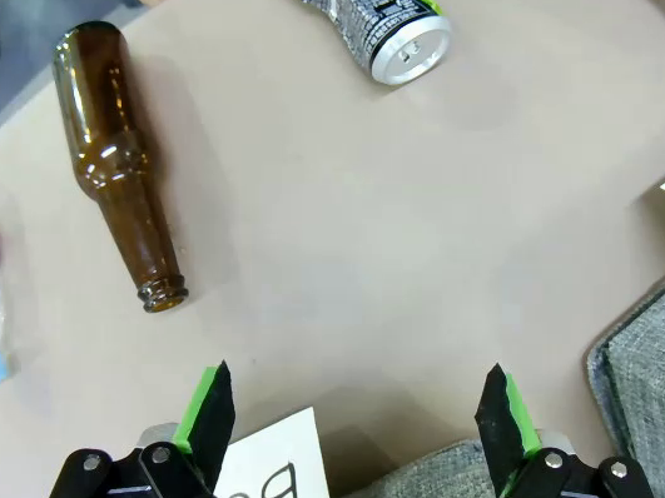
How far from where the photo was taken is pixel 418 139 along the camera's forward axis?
24.8cm

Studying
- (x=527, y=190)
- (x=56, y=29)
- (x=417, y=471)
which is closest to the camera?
(x=417, y=471)

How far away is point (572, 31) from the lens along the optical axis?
24.4 centimetres

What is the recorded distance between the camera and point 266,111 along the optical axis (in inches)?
10.34

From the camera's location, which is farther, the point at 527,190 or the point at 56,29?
the point at 56,29

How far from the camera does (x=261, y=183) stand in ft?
0.84

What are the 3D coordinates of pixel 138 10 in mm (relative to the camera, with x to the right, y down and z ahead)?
(-621, -782, 1240)

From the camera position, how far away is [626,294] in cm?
22.0

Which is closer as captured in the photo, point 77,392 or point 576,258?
point 576,258

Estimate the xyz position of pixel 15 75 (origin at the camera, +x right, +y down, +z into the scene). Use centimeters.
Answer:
(-114.9, -65.2, 128.9)

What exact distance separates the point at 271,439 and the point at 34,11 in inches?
74.72

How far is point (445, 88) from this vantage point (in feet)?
0.82

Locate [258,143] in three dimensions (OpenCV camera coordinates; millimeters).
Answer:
(-43, -63, 260)

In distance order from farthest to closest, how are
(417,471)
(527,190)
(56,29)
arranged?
(56,29), (527,190), (417,471)

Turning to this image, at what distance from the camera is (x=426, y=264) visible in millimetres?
239

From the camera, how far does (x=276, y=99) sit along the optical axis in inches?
10.35

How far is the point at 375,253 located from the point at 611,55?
0.21 metres

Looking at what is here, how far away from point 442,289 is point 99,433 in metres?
0.23

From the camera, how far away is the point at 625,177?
0.750 ft

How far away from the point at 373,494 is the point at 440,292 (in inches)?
4.41

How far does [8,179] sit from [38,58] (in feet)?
4.67

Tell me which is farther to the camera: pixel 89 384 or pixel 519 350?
pixel 89 384

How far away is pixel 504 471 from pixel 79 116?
10.15 inches
